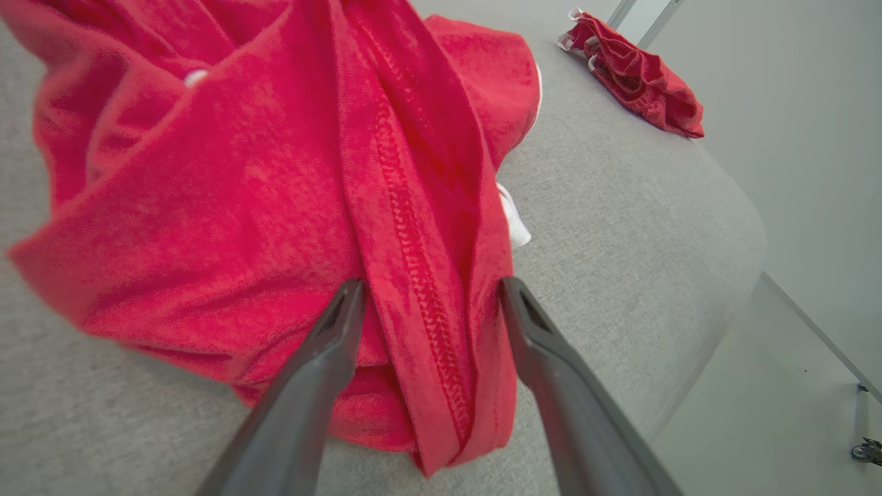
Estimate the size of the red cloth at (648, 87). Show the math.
Physical size ≈ 20.7 cm
Edge pixels: (577, 23), (702, 136)
Apparent size = √((702 − 577)² + (136 − 23)²) = 169 px
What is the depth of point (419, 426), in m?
0.094
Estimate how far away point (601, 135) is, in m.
0.299
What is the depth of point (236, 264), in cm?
8.9
